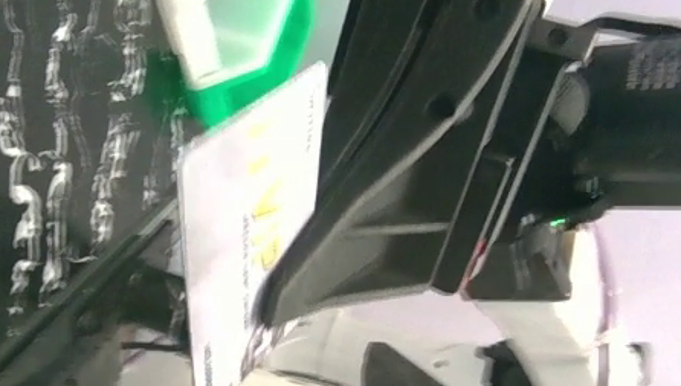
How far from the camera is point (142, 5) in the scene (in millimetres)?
508

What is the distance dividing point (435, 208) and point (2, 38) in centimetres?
26.3

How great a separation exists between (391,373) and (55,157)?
38.2 centimetres

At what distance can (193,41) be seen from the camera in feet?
1.736

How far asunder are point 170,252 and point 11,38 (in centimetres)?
37.9

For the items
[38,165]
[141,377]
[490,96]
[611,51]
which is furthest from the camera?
[141,377]

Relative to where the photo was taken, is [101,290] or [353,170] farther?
[101,290]

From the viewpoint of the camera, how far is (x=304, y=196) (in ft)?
0.584

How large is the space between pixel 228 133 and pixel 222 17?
49.3 centimetres

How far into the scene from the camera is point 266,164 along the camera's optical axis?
0.503ft

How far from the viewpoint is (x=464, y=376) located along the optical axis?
55.5 centimetres

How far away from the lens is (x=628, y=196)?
0.306m

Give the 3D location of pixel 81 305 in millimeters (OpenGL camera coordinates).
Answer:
(-221, -95, -535)

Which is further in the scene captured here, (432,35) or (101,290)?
(101,290)

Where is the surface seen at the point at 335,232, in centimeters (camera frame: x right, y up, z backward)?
(-0.2, -1.1, -18.7)

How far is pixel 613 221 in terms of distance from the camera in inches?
29.95

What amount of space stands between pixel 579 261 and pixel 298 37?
0.446m

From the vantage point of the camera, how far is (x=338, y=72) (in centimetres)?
22.1

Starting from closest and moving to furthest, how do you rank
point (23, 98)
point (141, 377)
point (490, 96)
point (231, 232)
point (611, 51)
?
1. point (231, 232)
2. point (490, 96)
3. point (611, 51)
4. point (23, 98)
5. point (141, 377)

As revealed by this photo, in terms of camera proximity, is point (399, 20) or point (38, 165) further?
point (38, 165)

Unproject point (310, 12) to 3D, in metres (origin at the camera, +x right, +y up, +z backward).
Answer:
(-0.035, 0.190, -0.729)

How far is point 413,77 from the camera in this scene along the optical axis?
21.0 cm

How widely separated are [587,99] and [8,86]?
29.7 centimetres
